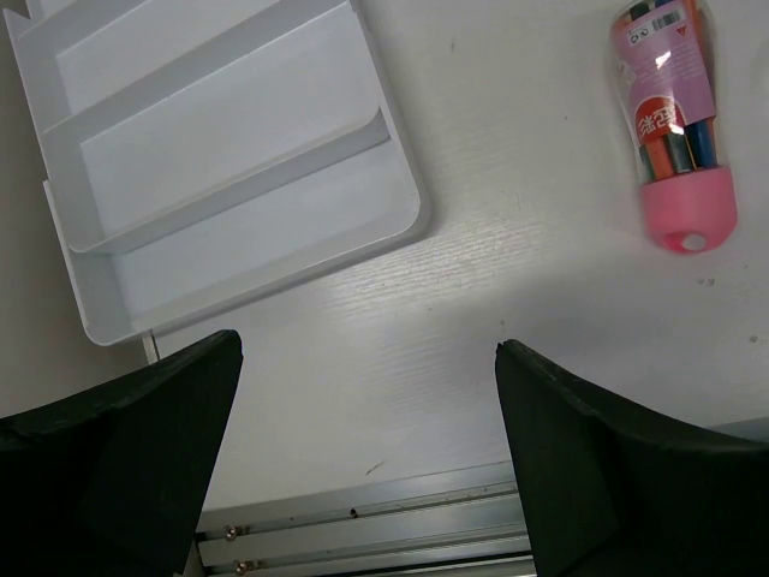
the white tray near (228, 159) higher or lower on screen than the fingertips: higher
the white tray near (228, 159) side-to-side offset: 111 mm left
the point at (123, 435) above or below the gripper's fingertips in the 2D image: below
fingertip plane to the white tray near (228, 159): 215 mm
